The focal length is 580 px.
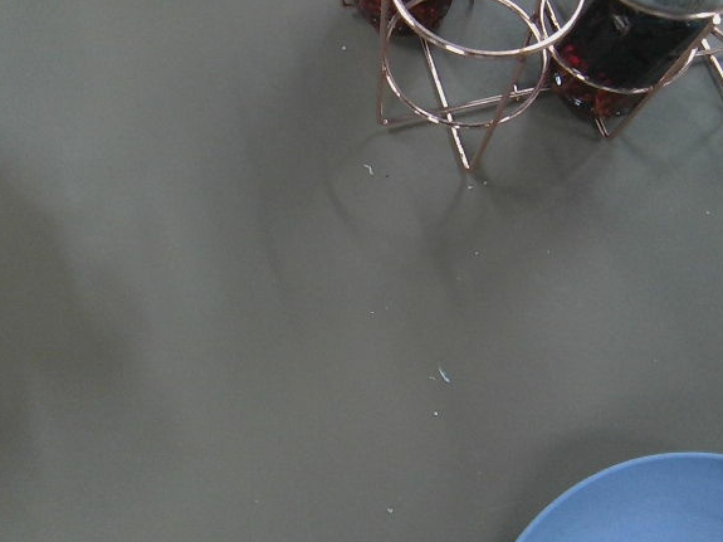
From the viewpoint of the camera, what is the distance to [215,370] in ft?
1.037

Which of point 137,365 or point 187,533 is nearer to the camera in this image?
point 187,533

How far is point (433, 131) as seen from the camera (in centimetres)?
35.7

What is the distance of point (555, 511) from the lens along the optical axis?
0.903 ft

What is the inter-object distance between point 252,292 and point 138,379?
0.246ft

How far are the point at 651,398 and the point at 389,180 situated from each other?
0.621 ft

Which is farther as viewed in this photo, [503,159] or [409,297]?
[503,159]

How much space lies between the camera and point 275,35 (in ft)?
1.228

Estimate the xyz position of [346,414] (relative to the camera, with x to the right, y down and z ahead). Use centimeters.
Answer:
(-0.8, 7.6, 31.1)

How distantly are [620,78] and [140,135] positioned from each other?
276 mm

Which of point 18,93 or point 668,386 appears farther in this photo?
point 18,93

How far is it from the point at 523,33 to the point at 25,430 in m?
0.374

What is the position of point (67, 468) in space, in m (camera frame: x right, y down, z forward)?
(-0.150, 0.101, 0.301)

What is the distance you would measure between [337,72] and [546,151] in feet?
0.455

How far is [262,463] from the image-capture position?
0.995 feet

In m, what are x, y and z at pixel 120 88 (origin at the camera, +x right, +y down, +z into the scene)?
(-0.149, -0.113, 0.362)

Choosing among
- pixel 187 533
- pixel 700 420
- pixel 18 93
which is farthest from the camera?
pixel 18 93

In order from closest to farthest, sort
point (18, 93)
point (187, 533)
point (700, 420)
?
point (187, 533) → point (700, 420) → point (18, 93)

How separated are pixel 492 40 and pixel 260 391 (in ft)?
0.856

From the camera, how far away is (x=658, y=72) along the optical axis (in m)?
0.297

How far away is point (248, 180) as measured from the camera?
34.6 cm

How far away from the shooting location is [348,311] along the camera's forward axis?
326mm

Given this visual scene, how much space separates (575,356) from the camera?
0.321 metres
